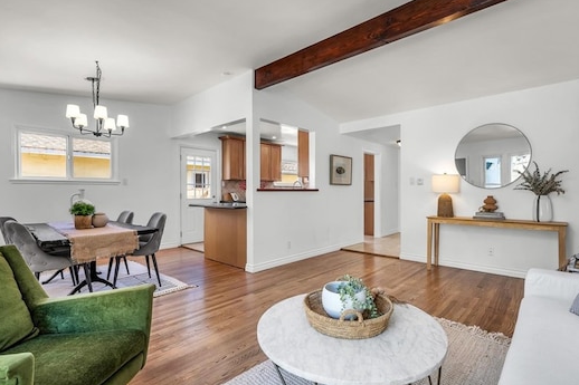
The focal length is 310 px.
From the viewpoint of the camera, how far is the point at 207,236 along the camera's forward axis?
4955 millimetres

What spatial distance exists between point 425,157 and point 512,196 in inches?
48.8

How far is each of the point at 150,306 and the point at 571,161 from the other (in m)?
4.39

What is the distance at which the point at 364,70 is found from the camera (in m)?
3.82

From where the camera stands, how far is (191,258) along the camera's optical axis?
4.98 m

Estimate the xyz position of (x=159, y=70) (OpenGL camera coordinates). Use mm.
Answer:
(-1645, 1550, -4050)

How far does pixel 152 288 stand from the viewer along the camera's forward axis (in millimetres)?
1573

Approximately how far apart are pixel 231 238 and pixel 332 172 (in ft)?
6.79

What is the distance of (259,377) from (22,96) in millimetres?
5141

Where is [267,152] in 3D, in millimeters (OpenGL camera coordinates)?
(-476, 911, -7038)

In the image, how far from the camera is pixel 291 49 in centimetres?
352

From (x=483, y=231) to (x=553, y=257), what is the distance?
0.78m

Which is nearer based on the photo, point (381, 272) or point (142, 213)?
point (381, 272)

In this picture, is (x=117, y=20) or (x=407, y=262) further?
(x=407, y=262)

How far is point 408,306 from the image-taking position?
1644 mm

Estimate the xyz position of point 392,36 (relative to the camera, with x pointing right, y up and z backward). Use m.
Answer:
(0.93, 1.40, -2.71)

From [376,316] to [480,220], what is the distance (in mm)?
3073

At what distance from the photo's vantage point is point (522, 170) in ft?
12.0

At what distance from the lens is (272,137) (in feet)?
22.9

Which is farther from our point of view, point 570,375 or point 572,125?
point 572,125

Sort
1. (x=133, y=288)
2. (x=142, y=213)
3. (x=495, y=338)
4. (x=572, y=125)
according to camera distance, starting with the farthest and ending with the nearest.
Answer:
(x=142, y=213)
(x=572, y=125)
(x=495, y=338)
(x=133, y=288)

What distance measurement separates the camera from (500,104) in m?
3.81

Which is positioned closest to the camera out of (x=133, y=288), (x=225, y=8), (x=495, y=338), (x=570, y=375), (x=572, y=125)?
(x=570, y=375)
